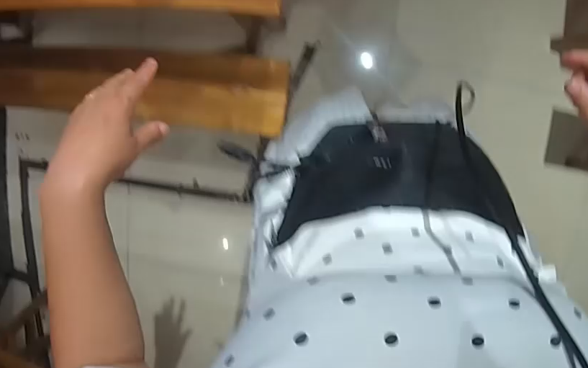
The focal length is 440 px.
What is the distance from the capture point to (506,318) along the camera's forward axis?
20.8 centimetres

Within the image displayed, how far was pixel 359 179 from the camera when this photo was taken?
377 mm

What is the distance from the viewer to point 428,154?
363 millimetres

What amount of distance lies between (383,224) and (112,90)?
274mm

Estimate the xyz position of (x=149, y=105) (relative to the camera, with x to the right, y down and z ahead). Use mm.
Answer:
(-325, -178, 955)

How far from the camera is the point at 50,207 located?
0.33 meters

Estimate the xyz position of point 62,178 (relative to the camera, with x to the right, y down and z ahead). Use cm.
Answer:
(-19.3, -0.5, 33.5)

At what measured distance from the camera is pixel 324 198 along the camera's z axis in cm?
38.6

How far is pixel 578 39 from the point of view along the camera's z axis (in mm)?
1203

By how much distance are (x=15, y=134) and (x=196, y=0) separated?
4.281 feet

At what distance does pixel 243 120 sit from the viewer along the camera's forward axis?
0.96 m

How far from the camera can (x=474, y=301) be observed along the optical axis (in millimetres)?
220

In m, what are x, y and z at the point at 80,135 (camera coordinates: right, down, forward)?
(-0.183, -0.042, 0.348)

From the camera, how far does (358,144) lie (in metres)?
0.40
